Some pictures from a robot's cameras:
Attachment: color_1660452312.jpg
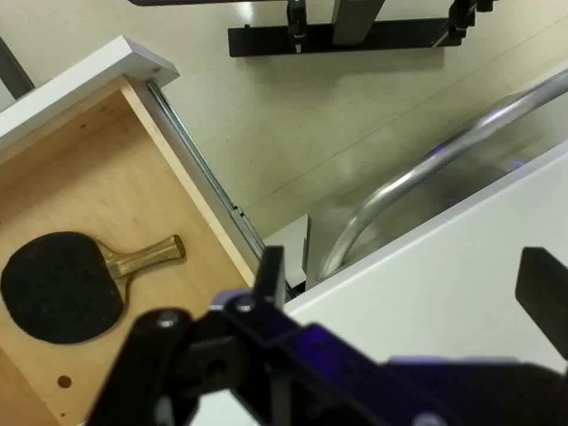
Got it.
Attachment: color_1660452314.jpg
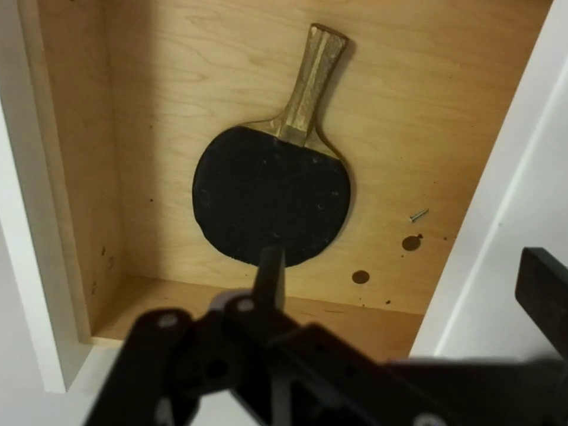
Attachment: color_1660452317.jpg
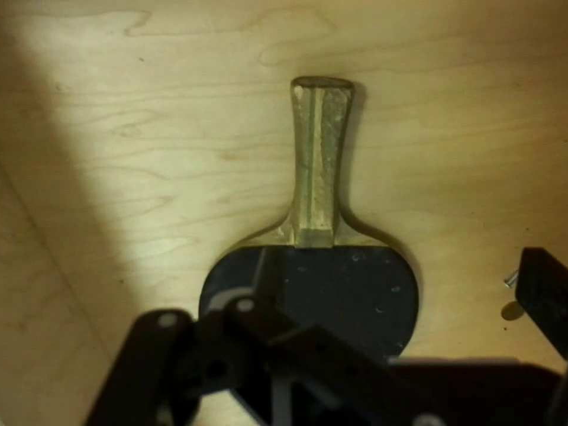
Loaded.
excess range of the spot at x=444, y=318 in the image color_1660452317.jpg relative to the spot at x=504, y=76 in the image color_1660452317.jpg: 9.3 cm
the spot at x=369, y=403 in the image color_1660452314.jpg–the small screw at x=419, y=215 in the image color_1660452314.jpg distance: 38.5 cm
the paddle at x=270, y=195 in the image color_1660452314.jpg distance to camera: 42.3 cm
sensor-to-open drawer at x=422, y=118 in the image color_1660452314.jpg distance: 38.2 cm
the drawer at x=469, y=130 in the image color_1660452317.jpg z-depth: 24.2 cm
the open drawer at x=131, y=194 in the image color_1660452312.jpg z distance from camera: 58.6 cm
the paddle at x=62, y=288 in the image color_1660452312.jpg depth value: 60.2 cm
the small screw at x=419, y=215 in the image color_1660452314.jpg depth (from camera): 43.5 cm
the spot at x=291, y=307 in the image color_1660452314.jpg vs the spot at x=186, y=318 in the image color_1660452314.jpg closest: the spot at x=186, y=318 in the image color_1660452314.jpg
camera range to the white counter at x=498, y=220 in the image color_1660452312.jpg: 41.4 cm
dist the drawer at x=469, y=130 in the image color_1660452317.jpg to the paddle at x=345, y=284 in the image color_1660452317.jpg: 12.3 cm
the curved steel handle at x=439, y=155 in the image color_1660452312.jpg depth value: 50.2 cm
